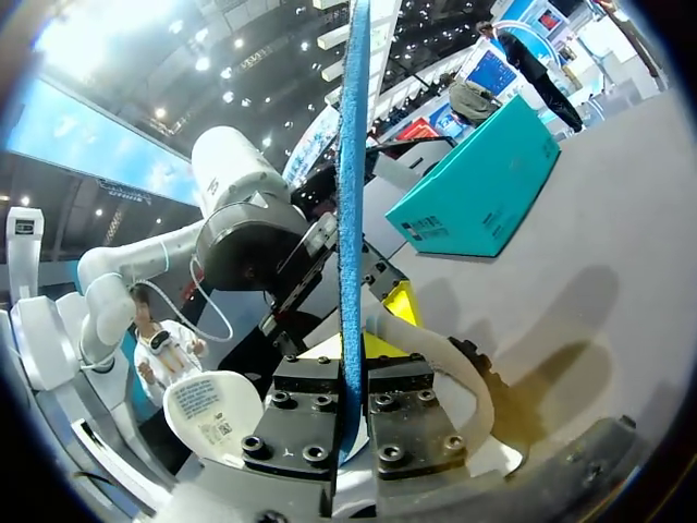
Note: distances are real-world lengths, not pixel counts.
How far is the point at x=375, y=234 located from the point at x=442, y=82? No need to be exact. Reply in plain English.
I get 742 centimetres.
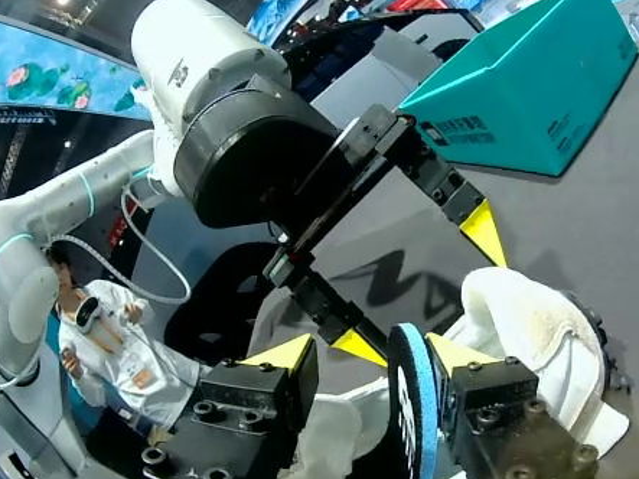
How far is the point at x=131, y=358 located from the point at x=494, y=293? No need to be exact. Reply in plain English.
I get 136 centimetres.
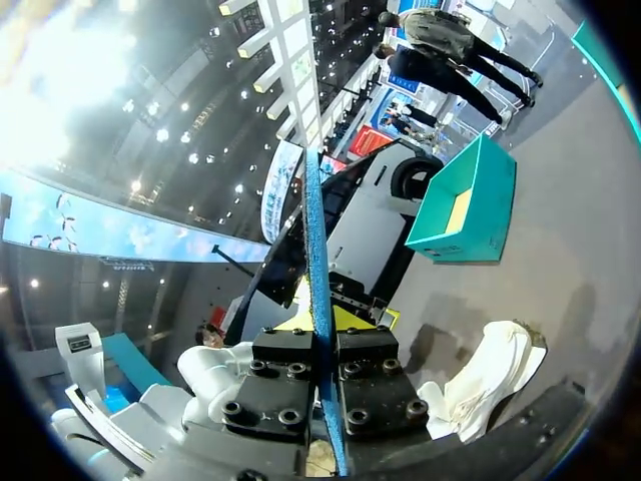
How far is the point at x=191, y=111 located from the point at x=492, y=269? No need to be exact. Reply in plain English.
I get 625 centimetres.
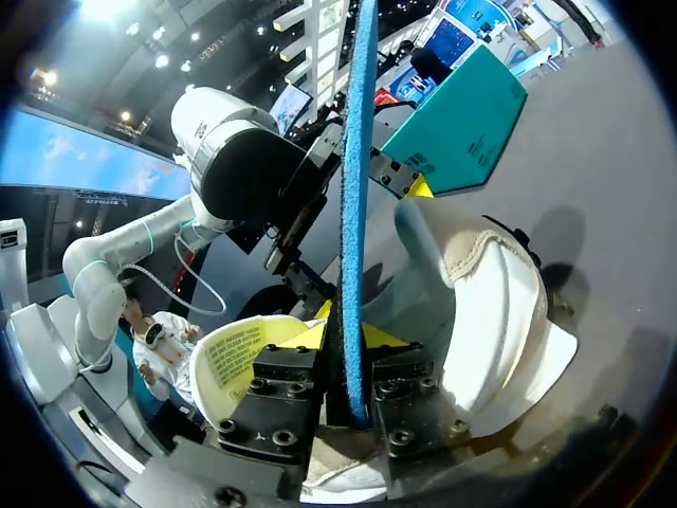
How far is the point at x=386, y=55 located from the point at x=240, y=199? No need to be exact. Reply in plain English.
I get 901 centimetres.
